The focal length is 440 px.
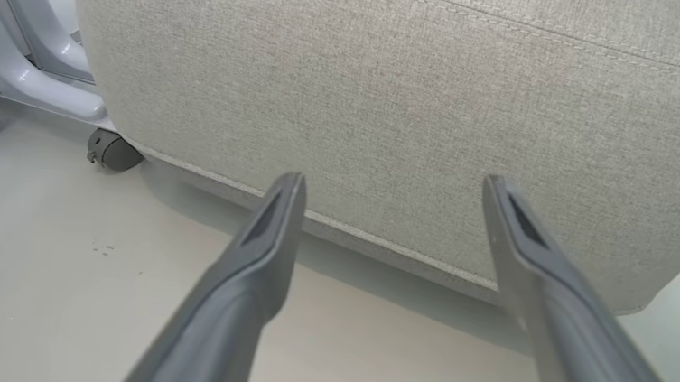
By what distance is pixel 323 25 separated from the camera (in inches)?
11.10

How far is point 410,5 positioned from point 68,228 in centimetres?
46.2

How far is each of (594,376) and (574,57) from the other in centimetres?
23.2

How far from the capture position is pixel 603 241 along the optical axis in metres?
0.285

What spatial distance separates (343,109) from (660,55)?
0.641 ft

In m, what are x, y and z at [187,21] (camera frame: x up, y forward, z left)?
(0.122, 0.321, 0.109)

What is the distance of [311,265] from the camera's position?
1.650 ft

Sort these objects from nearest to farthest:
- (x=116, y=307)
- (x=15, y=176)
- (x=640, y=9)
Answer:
(x=640, y=9), (x=116, y=307), (x=15, y=176)

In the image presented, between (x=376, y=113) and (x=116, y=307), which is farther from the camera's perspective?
(x=116, y=307)

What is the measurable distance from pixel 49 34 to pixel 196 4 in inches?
16.20

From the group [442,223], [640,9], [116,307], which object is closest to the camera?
[640,9]

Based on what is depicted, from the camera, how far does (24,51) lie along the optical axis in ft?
1.915

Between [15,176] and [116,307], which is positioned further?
[15,176]

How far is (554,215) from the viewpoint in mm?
286

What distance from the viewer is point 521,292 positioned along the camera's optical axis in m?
0.081

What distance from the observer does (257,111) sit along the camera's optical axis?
1.115 feet

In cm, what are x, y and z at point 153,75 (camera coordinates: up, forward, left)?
(9.4, 36.8, 15.0)

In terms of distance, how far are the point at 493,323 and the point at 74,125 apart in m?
0.600

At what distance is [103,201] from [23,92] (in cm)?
17.3

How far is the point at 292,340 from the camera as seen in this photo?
0.448 m

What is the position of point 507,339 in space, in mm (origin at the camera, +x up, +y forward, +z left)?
(-154, 453, -174)

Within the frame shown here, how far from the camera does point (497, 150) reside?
0.898ft

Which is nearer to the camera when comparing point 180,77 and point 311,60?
point 311,60
